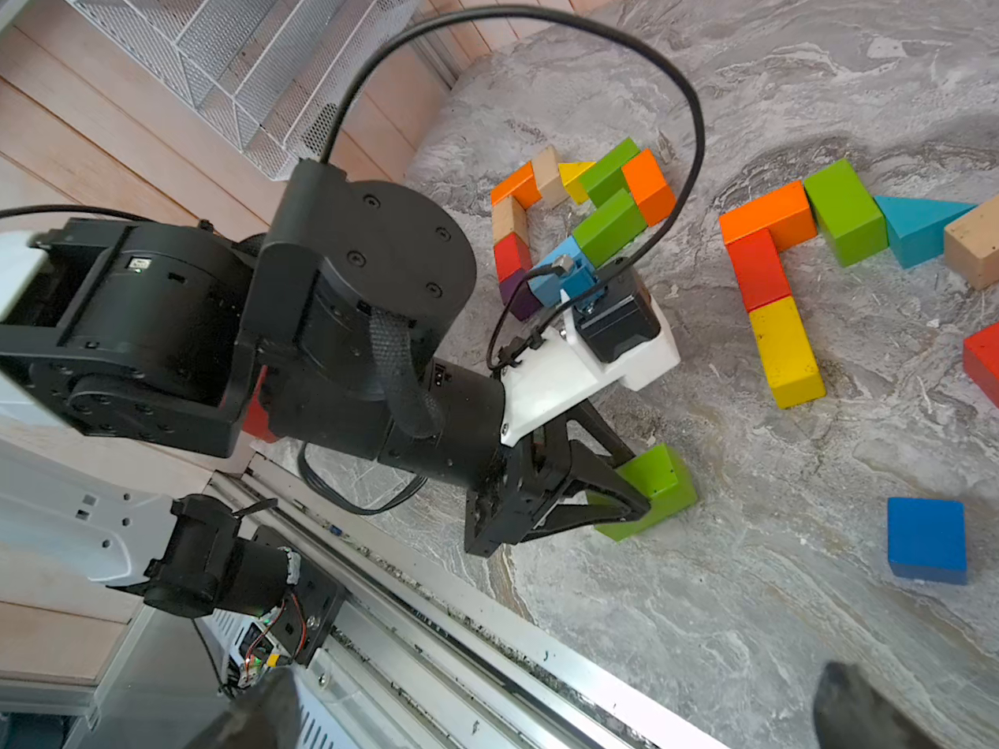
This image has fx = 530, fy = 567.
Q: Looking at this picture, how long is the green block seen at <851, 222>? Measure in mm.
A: 66 millimeters
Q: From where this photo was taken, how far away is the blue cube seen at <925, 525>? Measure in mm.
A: 250 millimeters
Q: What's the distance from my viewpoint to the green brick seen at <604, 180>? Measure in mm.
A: 507 millimeters
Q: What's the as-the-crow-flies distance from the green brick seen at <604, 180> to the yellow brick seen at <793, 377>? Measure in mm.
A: 280 millimeters
